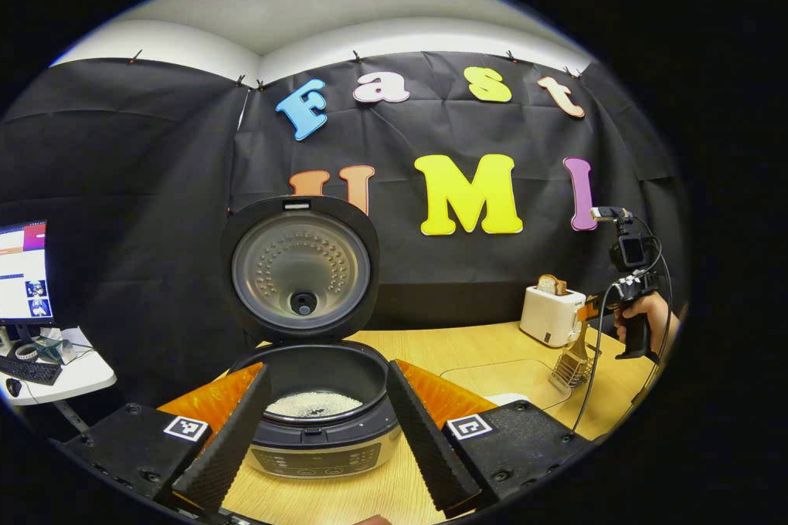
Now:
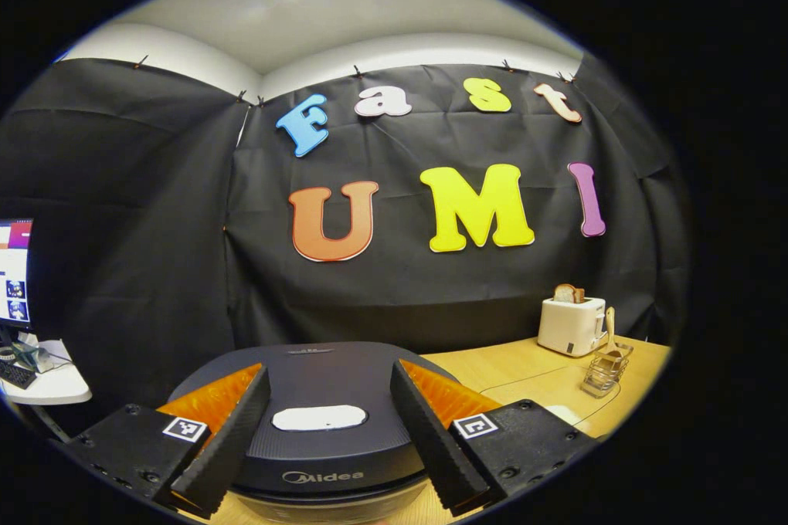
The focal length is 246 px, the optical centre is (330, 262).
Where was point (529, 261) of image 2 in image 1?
[516, 248]
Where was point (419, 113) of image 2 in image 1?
[417, 100]
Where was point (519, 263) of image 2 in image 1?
[506, 250]
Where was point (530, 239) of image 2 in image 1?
[518, 228]
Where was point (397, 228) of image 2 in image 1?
[391, 211]
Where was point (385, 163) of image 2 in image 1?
[381, 148]
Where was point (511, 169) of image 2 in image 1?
[505, 159]
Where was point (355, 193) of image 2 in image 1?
[352, 177]
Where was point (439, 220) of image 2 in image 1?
[431, 205]
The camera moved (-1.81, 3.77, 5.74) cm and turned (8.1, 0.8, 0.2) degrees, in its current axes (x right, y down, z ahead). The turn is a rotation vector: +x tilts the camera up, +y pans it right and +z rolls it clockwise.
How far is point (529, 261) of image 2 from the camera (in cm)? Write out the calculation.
In image 1: (516, 248)
Lens distortion: too large to triangulate
Depth: about 51.2 cm
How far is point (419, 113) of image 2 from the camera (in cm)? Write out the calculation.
In image 1: (417, 100)
Lens distortion: too large to triangulate
Depth: about 64.2 cm
